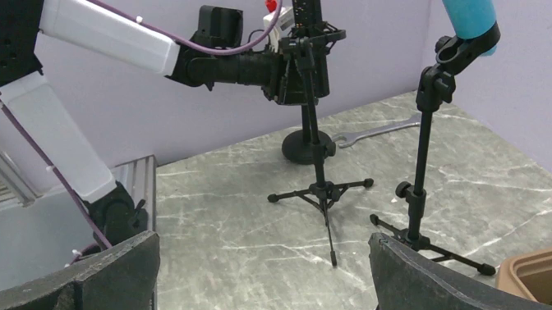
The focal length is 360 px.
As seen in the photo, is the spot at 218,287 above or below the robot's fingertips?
In the photo, the spot at 218,287 is below the robot's fingertips.
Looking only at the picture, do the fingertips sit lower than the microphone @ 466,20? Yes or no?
Yes.
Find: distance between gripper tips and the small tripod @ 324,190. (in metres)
Roughly 0.446 metres.
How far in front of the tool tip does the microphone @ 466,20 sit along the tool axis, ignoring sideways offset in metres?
0.218 metres ahead.
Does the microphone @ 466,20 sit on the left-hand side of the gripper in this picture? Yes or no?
no
